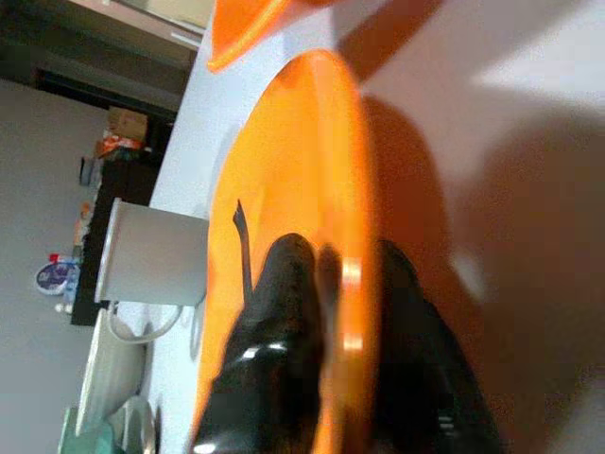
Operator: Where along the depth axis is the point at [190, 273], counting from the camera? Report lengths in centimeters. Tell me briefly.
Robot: 30.4 cm from the camera.
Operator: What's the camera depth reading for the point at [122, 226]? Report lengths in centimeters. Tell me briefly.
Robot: Estimated at 29.2 cm.
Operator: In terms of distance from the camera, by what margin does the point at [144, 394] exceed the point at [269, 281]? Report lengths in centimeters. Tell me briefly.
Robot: Around 40.5 cm deeper.
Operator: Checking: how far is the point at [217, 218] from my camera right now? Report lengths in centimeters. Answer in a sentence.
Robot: Its depth is about 27.2 cm.
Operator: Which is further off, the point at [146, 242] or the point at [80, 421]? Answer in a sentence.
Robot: That would be the point at [80, 421].
